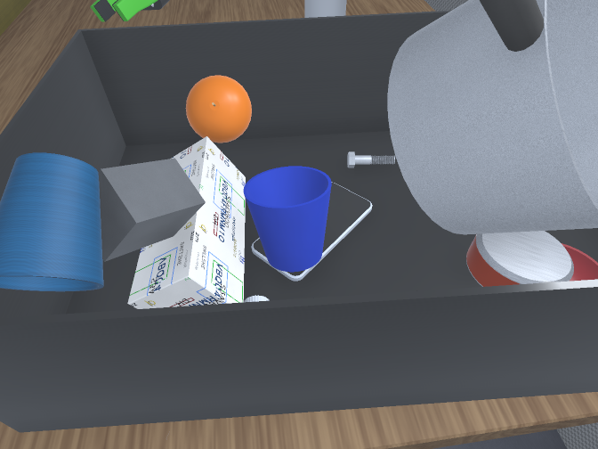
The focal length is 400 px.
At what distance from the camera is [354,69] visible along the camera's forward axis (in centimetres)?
53.4

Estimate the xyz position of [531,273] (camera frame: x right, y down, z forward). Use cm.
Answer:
(20.2, 4.3, 35.4)

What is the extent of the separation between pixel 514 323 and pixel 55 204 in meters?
0.287

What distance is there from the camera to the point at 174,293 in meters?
0.328

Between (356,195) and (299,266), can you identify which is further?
(356,195)

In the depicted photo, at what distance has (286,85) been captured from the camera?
544 mm

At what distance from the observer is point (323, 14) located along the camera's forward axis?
71.2cm

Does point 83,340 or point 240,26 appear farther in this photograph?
point 240,26

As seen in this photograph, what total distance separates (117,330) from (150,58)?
1.313 ft

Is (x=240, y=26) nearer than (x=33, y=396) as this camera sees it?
No

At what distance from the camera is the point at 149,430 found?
1.074 feet

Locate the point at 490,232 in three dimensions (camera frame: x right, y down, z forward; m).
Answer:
(0.163, 0.006, 0.344)

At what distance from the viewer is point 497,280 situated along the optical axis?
1.190ft

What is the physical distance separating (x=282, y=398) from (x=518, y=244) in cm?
25.6

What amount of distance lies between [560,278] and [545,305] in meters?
0.147

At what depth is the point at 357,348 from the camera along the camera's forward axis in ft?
0.839

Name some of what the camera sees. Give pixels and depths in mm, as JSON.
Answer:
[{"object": "pot", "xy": [508, 120], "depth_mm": 251}, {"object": "cup", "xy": [290, 225], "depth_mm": 363}, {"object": "can", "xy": [518, 258], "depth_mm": 366}, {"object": "block", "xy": [144, 205], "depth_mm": 282}]

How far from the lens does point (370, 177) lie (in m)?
0.538
